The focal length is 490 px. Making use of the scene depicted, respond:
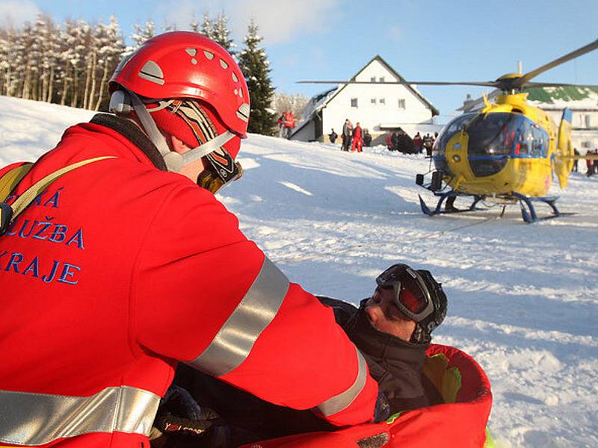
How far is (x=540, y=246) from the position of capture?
6883mm

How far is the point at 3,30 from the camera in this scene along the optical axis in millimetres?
48281

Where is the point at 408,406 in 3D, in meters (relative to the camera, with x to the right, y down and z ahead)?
(0.45, 0.74, 2.00)

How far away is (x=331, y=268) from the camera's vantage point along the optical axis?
583cm

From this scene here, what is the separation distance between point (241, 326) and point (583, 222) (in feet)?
32.9

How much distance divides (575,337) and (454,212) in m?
7.42

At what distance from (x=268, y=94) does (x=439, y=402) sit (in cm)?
3373

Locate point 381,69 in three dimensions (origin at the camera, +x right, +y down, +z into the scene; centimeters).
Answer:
(682, -1275, 4066)

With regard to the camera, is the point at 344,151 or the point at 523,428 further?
the point at 344,151

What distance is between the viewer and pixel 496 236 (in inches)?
307

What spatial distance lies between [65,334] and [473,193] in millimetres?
9559

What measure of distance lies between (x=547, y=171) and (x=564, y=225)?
129 cm

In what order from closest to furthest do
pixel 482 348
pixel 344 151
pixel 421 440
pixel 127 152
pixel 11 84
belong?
pixel 127 152, pixel 421 440, pixel 482 348, pixel 344 151, pixel 11 84

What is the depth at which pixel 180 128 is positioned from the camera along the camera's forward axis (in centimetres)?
150

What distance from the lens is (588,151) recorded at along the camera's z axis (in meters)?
33.6

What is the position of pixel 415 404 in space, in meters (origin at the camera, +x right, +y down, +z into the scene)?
(0.48, 0.74, 2.03)

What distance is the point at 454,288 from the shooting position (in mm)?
4781

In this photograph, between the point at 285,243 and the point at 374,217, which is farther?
the point at 374,217

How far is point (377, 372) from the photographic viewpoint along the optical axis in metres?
2.00

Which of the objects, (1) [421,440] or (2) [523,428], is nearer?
(1) [421,440]

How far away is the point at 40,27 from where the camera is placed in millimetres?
47156

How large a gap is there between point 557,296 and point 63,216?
4.51 m

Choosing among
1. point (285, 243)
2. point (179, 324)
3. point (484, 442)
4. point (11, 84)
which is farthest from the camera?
point (11, 84)
